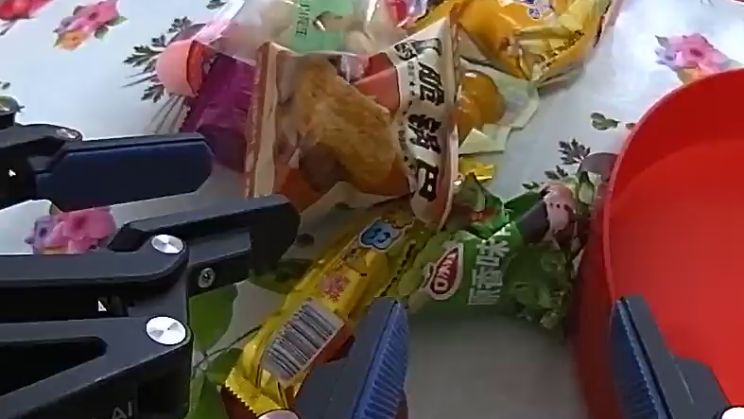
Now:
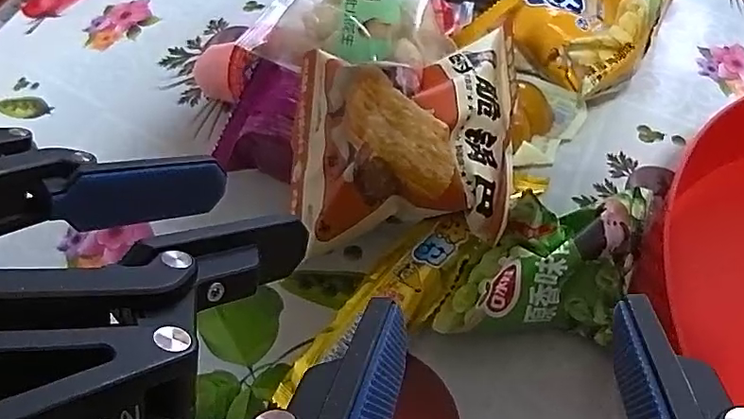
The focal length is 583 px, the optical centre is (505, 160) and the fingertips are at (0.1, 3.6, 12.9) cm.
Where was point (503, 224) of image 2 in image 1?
[447, 208]
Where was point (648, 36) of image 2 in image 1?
[599, 24]
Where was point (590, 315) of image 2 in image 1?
[535, 298]
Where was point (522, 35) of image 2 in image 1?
[473, 25]
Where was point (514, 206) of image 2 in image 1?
[458, 191]
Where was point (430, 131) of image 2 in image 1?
[372, 116]
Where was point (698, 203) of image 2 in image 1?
[650, 189]
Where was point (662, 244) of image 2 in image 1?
[603, 226]
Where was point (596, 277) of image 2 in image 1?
[541, 261]
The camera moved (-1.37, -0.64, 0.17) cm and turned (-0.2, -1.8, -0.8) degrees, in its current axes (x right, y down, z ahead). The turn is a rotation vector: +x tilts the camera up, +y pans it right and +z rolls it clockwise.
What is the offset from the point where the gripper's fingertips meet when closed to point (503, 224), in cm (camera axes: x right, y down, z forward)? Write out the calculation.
Same point in image 1: (447, 208)
Lens distortion: small
Without the rotation = (447, 208) rotated by (0.2, 1.8, 0.8) degrees = (465, 205)
Shift in x = 465 - 503 = -38 px
Pixels from centre = 465 - 505 = -40 px
Depth = (focal length · move right - pixels from centre · move ahead) / shift = (583 · (-1.37) - (-40) · 0.17) / (-38) = (-798.71 - (-6.8)) / (-38) = -791.91 / (-38) = 20.8 cm
Right of the camera = (x - centre x) · depth / focal length = (503 - 505) · 20.8 / 583 = -0.1 cm
Down from the camera = (y - centre y) · depth / focal length = (224 - 160) · 20.8 / 583 = 2.3 cm
Offset = (right, down, depth) - fingertips = (-0.1, 2.3, 20.8) - (0.1, 3.6, 12.9) = (-0.2, -1.3, 7.9) cm
Would the fingertips close on that exact spot? no
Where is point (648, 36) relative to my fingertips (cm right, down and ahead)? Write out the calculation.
Same point in image 1: (599, 24)
Lens distortion: too large to triangulate
Estimated depth ≈ 26.7 cm
Right of the camera ≈ 6.8 cm
Down from the camera ≈ -5.9 cm
Offset = (right, down, depth) - fingertips = (6.8, -5.9, 26.7) - (0.1, 3.6, 12.9) = (6.7, -9.5, 13.8) cm
Would the fingertips close on that exact spot? no
